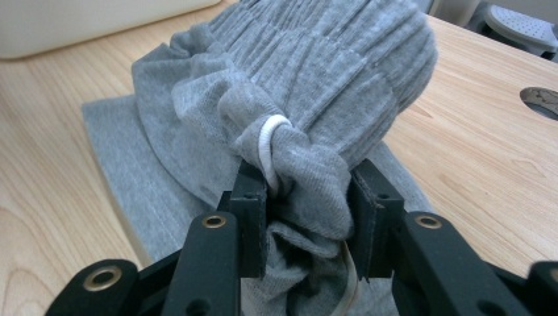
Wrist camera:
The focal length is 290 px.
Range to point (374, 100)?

~86 mm

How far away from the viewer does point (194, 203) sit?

~135 mm

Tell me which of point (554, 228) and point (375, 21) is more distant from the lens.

Point (554, 228)

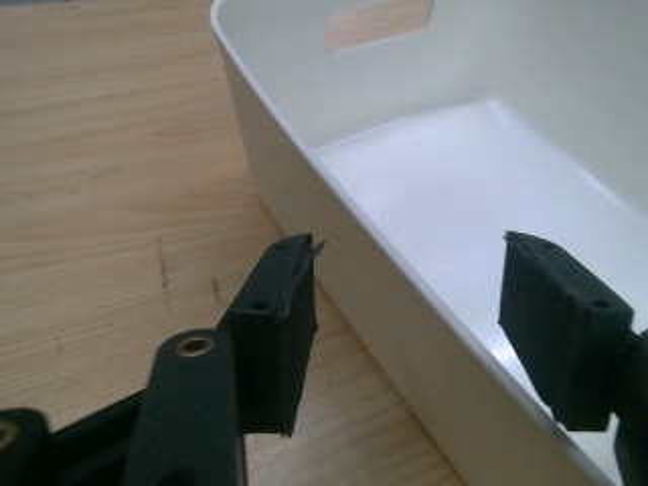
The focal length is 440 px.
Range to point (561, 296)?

~69 mm

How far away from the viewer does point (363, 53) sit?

~237 mm

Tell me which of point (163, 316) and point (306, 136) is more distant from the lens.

Point (306, 136)

